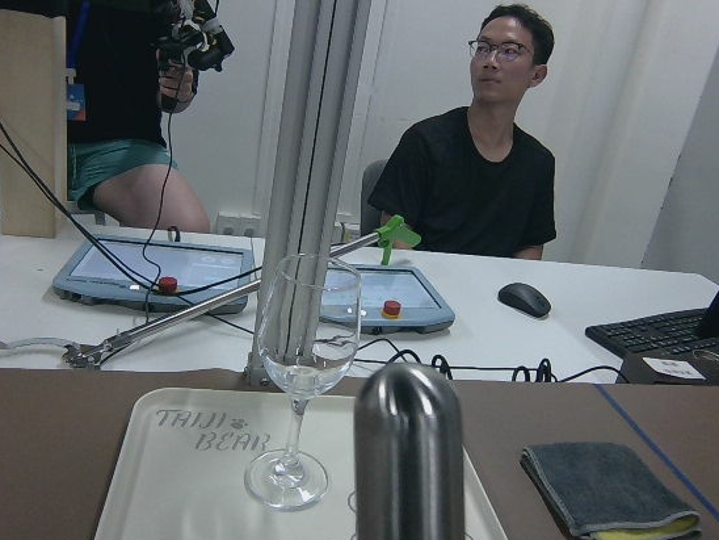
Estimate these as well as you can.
Prompt: Tell me if point (x=479, y=289) is nearer to the camera than 2.2 meters. (Y/N)
Response: Y.

Prompt: Would you say point (x=522, y=536) sits under 0.3 meters away from the camera? (Y/N)
Response: N.

Prompt: How far away from the viewer does point (x=373, y=277) sit (m)?
Response: Approximately 1.19 meters.

Prompt: Say which is nearer to the lens: point (x=500, y=28) or point (x=373, y=179).
Response: The nearer one is point (x=500, y=28).

